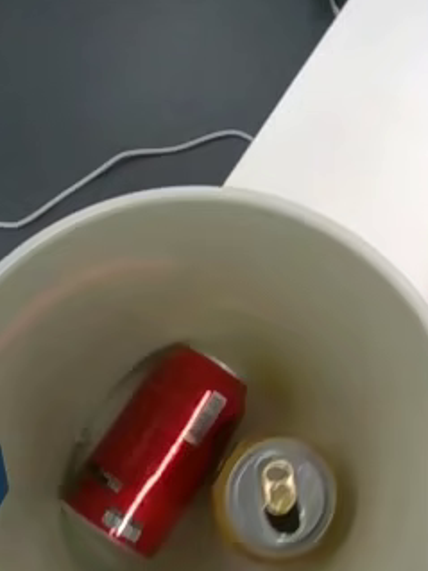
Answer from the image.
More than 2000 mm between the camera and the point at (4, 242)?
nope
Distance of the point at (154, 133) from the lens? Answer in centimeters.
142.5 cm
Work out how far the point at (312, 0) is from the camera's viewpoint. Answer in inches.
60.9 in
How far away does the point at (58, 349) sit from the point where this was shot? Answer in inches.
13.8 in
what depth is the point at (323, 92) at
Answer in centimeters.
58.5 cm
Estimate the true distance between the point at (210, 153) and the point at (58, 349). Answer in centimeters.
111.1 cm
